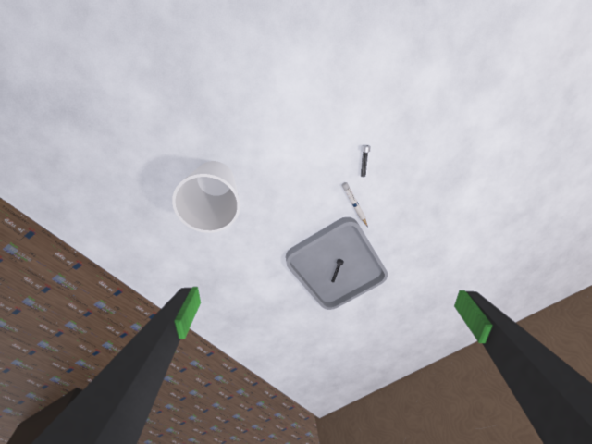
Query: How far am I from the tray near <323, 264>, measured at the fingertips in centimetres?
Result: 36.9 cm
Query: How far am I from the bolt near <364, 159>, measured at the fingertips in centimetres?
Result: 31.0 cm
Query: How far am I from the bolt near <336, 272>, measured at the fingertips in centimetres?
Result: 37.6 cm
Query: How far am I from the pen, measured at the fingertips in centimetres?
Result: 32.2 cm
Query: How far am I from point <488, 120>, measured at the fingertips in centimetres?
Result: 41.2 cm
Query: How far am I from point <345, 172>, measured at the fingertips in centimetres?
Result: 31.4 cm
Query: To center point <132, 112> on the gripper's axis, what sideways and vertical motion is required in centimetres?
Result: left by 20.2 cm and up by 3.8 cm
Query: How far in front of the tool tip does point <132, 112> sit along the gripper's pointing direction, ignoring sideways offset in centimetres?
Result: 26.4 cm
